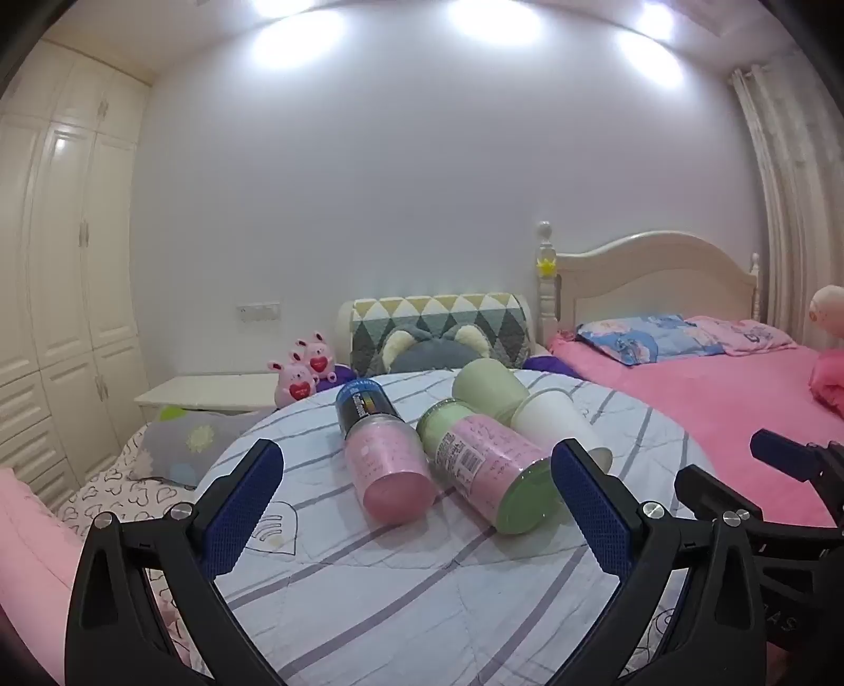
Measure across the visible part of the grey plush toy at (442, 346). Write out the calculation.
Physical size: about 36.4 cm
Opposite edges: (381, 351), (489, 343)
Apparent size = sqrt((489 - 381)^2 + (351 - 343)^2) = 108 px
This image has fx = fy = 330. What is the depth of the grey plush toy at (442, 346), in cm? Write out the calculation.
Distance from the camera = focal length * physical size / apparent size = 330 * 36.4 / 108 = 111.2 cm
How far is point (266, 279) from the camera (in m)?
1.340
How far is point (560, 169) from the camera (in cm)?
117.6
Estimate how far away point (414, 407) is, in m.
0.443
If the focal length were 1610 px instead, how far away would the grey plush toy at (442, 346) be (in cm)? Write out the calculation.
Distance from the camera = focal length * physical size / apparent size = 1610 * 36.4 / 108 = 542.6 cm
